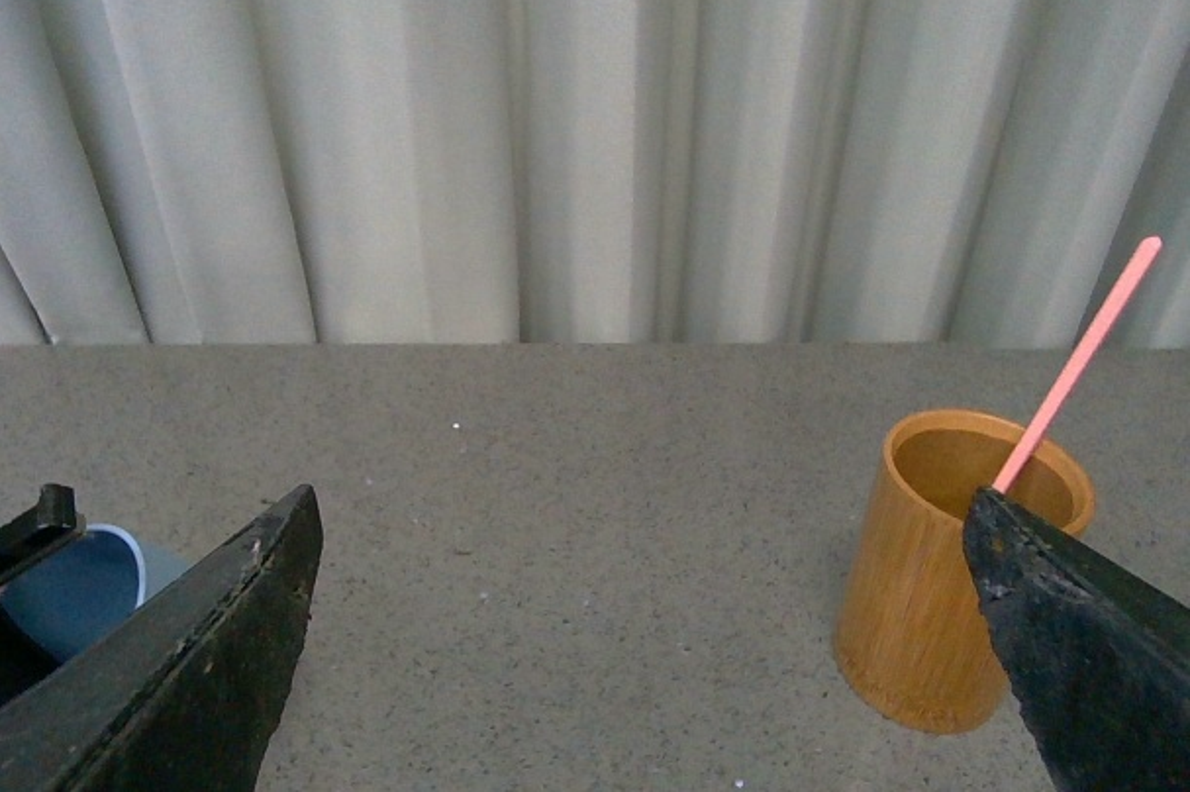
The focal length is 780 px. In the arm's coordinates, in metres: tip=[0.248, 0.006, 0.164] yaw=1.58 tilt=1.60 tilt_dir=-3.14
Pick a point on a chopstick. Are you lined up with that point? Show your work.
Chopstick: at (1077, 365)
Spot straight below the gripper: below the picture
Gap right in the picture ≈ 0.209 m
Gap up in the picture ≈ 0.208 m
Picture right, in the arm's axes = (cos(yaw), sin(yaw)) = (cos(1.58), sin(1.58)) = (-0.009, 1.000)
Picture up, in the arm's axes = (-sin(yaw), cos(yaw)) = (-1.000, -0.009)
Move = gap right × picture right + gap up × picture up = 0.209 × (-0.009, 1.000) + 0.208 × (-1.000, -0.009) = (-0.210, 0.207) m
Target = tip + move = (0.248, 0.006) + (-0.210, 0.207) = (0.038, 0.213) m
Length of the move = √((-0.210)² + 0.207²) = 0.295 m
Lined up (within 0.02 m)? 0.295 ≥ 0.02, so no
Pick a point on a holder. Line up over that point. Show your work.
Holder: at (926, 618)
Spot straight below the gripper: below the picture
Gap right in the picture ≈ 0.140 m
Gap up in the picture ≈ 0.155 m
Picture right, in the arm's axes = (cos(yaw), sin(yaw)) = (cos(1.58), sin(1.58)) = (-0.009, 1.000)
Picture up, in the arm's axes = (-sin(yaw), cos(yaw)) = (-1.000, -0.009)
Move = gap right × picture right + gap up × picture up = 0.140 × (-0.009, 1.000) + 0.155 × (-1.000, -0.009) = (-0.156, 0.139) m
Target = tip + move = (0.248, 0.006) + (-0.156, 0.139) = (0.092, 0.145) m
Length of the move = √((-0.156)² + 0.139²) = 0.209 m
Lined up before the move (within 0.02 m)? 0.209 ≥ 0.02, so no
